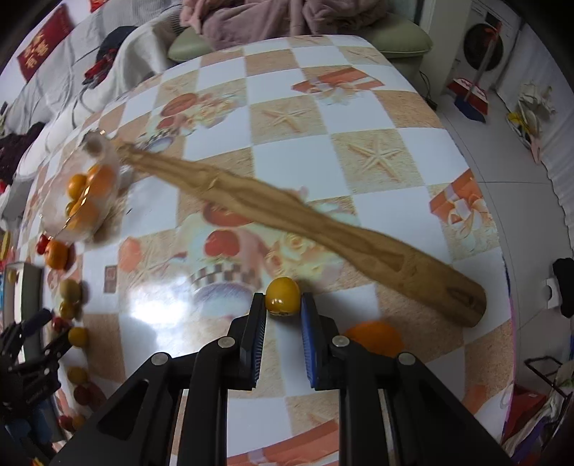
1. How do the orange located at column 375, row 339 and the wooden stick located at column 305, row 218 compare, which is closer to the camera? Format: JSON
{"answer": "orange"}
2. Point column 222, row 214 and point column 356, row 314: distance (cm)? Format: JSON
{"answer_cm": 11.4}
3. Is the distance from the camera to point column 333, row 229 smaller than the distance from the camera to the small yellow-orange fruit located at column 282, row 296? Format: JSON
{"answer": false}
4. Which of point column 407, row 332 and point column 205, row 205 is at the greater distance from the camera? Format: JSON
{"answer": "point column 205, row 205"}
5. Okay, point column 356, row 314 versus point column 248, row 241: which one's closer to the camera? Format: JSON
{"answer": "point column 356, row 314"}
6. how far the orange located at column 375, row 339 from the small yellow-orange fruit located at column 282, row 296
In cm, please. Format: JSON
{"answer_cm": 5.3}
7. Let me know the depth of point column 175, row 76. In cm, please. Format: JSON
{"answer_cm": 22.7}
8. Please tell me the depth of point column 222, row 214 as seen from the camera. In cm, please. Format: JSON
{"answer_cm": 15.5}
